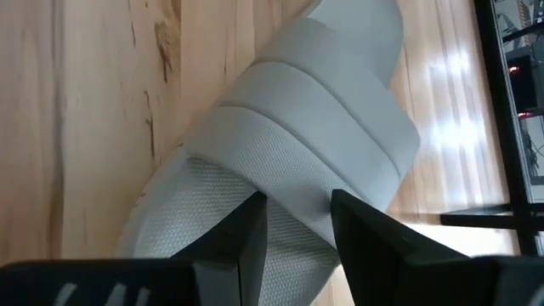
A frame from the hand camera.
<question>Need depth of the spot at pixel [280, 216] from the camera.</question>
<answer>118 millimeters</answer>
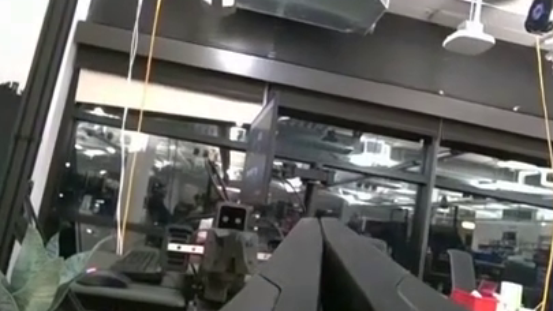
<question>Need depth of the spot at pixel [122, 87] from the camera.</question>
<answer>3753 millimeters</answer>
